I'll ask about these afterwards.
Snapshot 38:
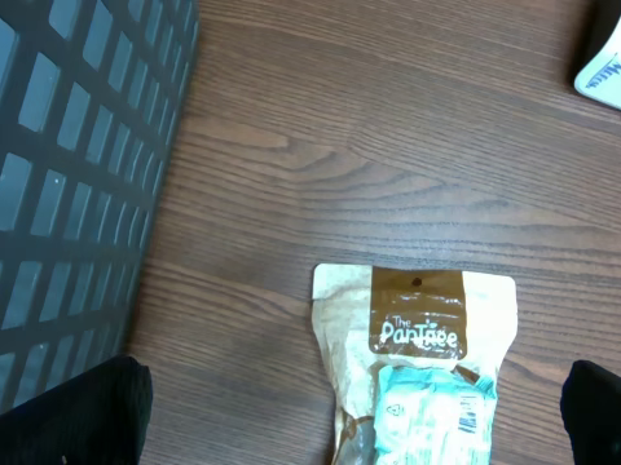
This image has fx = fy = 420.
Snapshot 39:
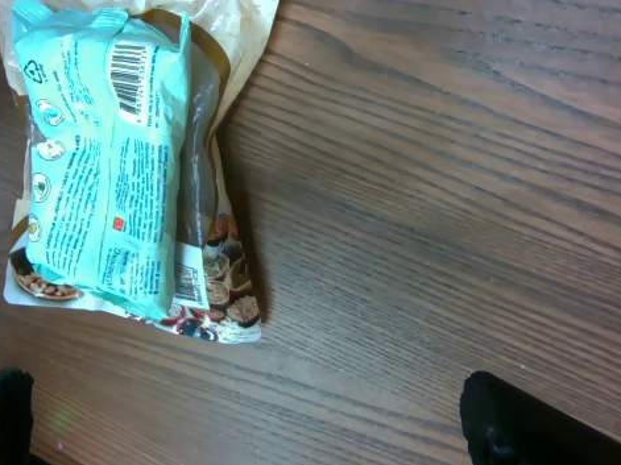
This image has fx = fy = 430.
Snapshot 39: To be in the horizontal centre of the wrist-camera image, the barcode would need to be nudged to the right.
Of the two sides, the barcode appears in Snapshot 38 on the right.
